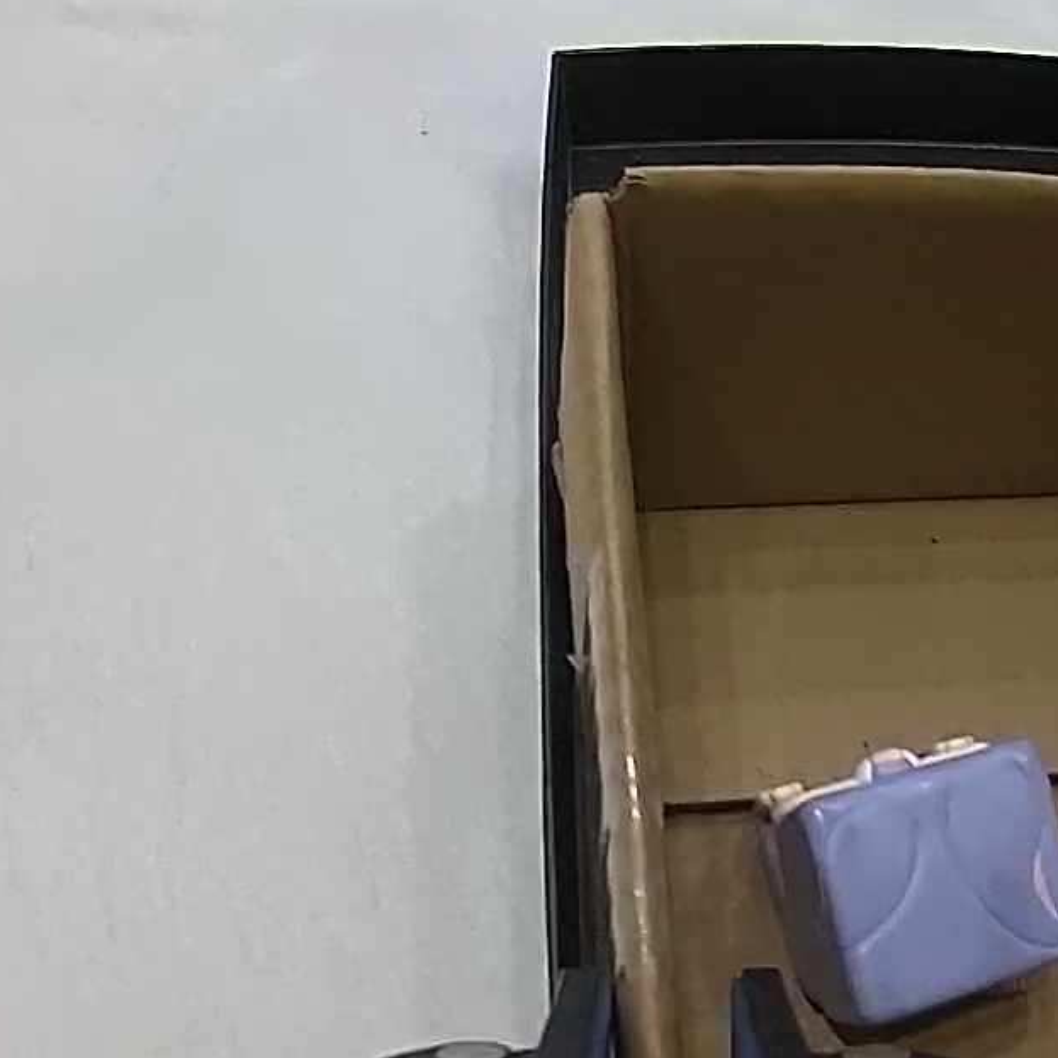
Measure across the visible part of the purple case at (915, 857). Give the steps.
Actual span ~ 4.1 cm
Opposite edges: (884, 752), (958, 999)
Span in the image = sqrt((958 - 884)**2 + (999 - 752)**2) = 258 px
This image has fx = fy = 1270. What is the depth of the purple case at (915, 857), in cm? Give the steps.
Depth = focal length * actual span / span in the image = 1270 * 4.1 / 258 = 20.2 cm
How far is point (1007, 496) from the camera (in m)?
0.27
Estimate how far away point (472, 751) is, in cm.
25.6
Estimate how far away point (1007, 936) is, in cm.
19.3
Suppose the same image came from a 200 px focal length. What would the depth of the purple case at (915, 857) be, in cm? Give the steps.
Depth = focal length * actual span / span in the image = 200 * 4.1 / 258 = 3.2 cm
